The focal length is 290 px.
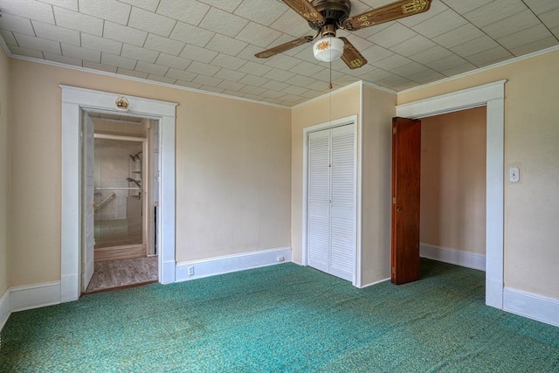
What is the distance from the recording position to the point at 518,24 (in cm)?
223

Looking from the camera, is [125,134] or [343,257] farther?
[125,134]

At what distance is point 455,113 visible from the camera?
4.63 metres

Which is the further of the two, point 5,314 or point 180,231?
point 180,231

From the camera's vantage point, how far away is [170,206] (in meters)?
3.70

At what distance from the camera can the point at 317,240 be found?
4.37m

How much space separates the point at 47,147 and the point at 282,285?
9.80 feet

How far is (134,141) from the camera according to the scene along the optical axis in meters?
5.88

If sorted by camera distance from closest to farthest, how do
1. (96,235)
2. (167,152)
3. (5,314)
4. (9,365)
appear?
(9,365) < (5,314) < (167,152) < (96,235)

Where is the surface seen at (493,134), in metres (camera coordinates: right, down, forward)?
(2.18, -0.53, 2.98)

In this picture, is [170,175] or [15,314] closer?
[15,314]

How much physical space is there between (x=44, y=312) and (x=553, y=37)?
17.0ft

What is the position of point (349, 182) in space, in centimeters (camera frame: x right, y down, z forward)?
(91, -6, 380)

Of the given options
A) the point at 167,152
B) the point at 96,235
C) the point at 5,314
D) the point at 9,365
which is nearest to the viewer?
the point at 9,365

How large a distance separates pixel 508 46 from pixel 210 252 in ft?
12.9

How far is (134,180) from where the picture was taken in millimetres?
6234

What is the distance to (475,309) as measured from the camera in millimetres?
2936

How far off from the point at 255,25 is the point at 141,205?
16.1 feet

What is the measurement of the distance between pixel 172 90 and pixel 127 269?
8.66 feet

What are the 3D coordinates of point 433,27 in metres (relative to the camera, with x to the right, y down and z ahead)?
(1.21, -1.25, 2.30)

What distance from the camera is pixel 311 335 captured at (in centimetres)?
244

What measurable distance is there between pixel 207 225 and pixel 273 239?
1121 mm

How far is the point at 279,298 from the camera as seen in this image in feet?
10.6
